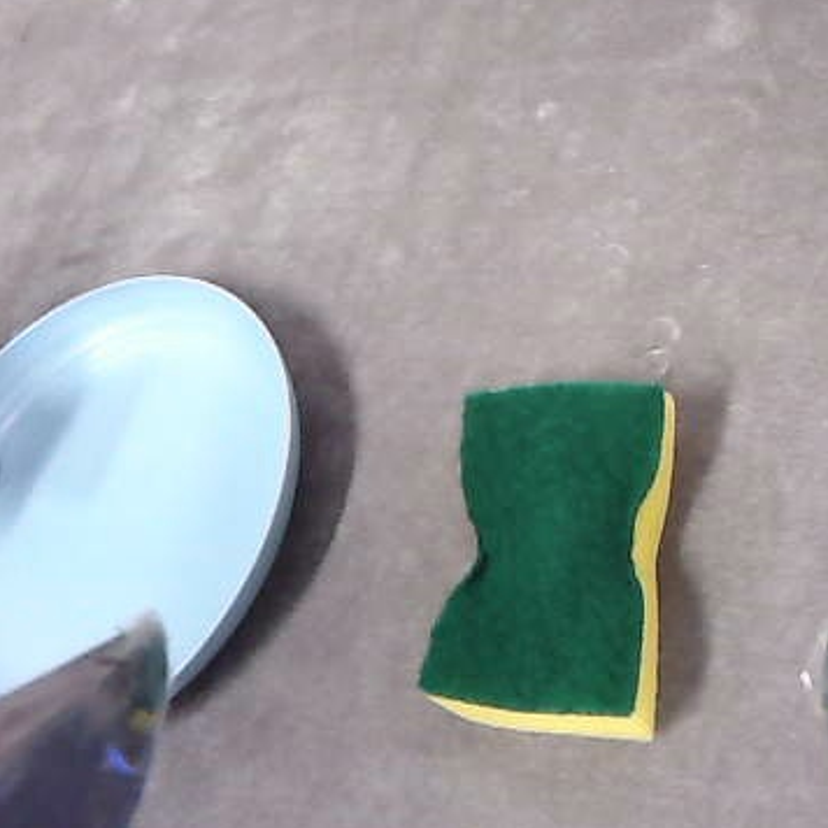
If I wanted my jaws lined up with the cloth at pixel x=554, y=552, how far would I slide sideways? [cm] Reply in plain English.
Centering the tool tip on the cloth at pixel x=554, y=552 calls for a sideways translation of 1.7 centimeters to the right.
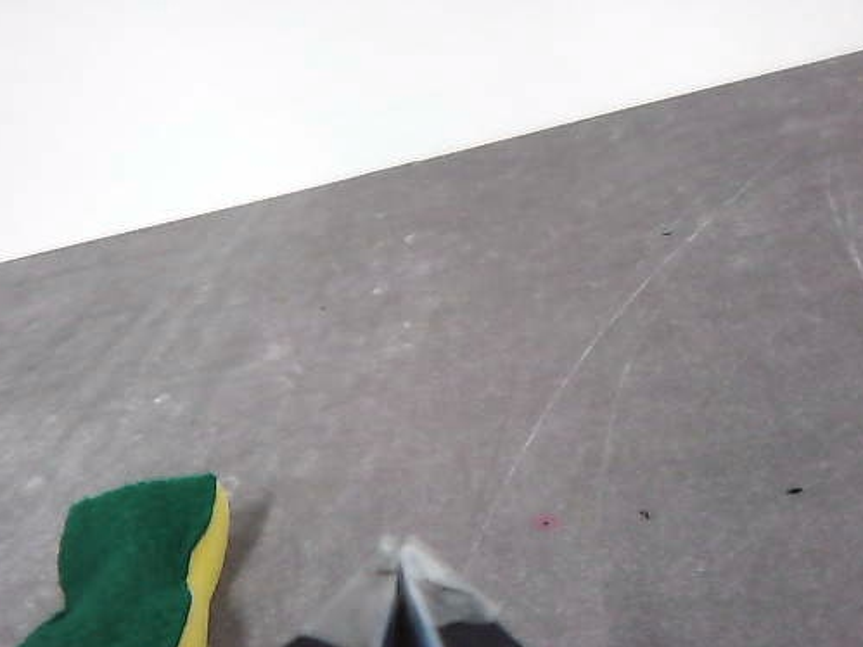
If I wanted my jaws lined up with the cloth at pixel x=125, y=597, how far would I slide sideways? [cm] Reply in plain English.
Centering the tool tip on the cloth at pixel x=125, y=597 calls for a sideways translation of 9.9 centimeters to the left.
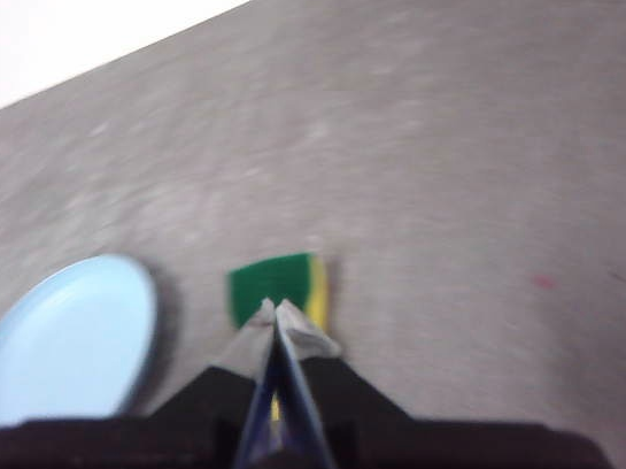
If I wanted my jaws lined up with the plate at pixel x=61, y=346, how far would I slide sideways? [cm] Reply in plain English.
Centering the tool tip on the plate at pixel x=61, y=346 calls for a sideways translation of 18.9 centimeters to the left.
